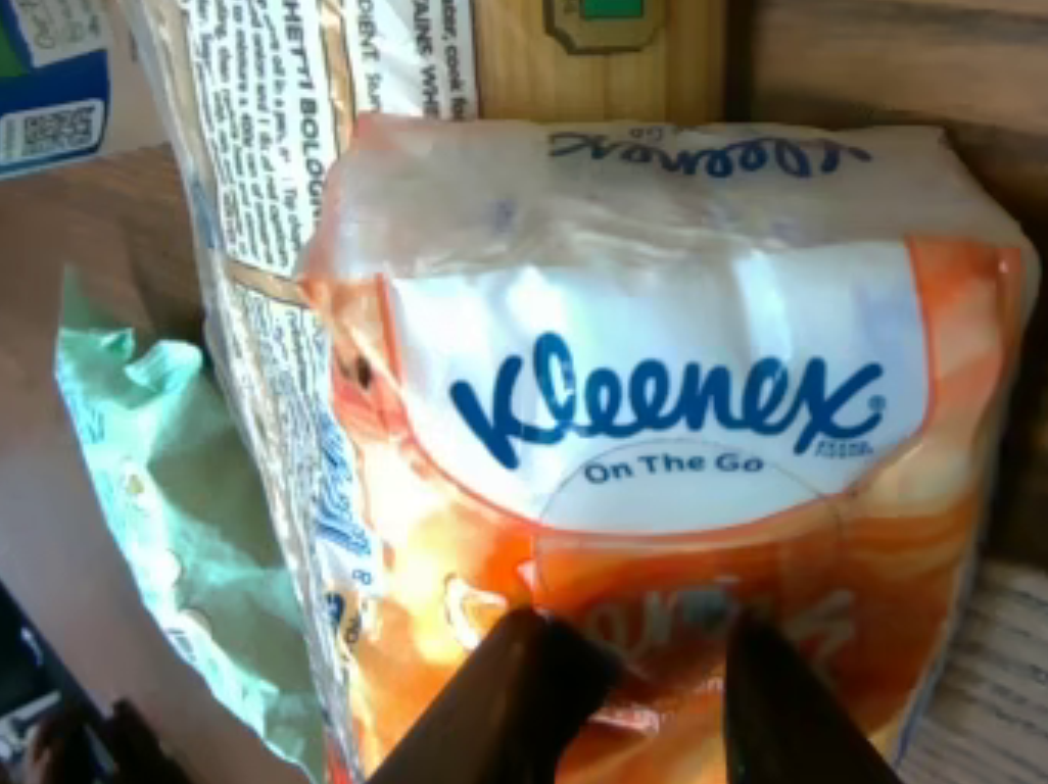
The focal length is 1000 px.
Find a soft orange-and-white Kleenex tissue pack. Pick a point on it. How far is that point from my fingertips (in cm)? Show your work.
Where the fingertips would meet: at (642, 670), depth ≈ 9.5 cm
Soft orange-and-white Kleenex tissue pack: at (675, 323), depth ≈ 7.3 cm
Forward = object depth − fingertip depth = 7.3 − 9.5 = -2.2 cm
Right of the fingertips ≈ 0.2 cm
Down from the fingertips ≈ -3.4 cm
Straight-line distance = √(forward² + right² + down²) = √((-2.2)² + 0.2² + (-3.4)²) = 4.1 cm
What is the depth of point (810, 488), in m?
0.078
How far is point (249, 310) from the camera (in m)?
0.106
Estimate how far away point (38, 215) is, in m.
0.311
